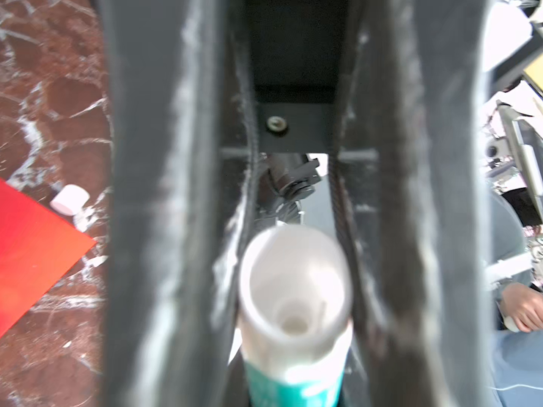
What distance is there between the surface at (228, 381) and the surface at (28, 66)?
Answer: 0.462 meters.
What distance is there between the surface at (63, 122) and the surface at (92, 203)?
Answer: 0.108 meters.
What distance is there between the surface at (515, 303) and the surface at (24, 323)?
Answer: 0.989 meters.
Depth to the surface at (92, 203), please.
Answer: 0.327 meters.
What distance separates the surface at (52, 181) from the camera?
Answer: 0.313 meters.
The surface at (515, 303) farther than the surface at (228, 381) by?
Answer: 0.590 meters.
